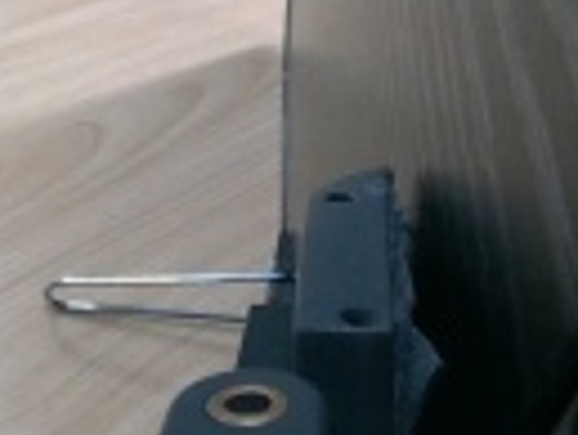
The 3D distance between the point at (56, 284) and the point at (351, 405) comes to 23.1 cm.
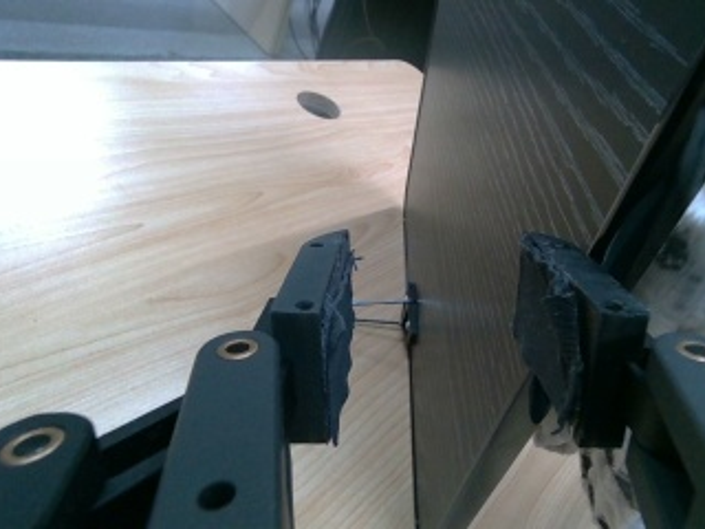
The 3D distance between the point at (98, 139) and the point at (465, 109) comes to 27.1 cm.
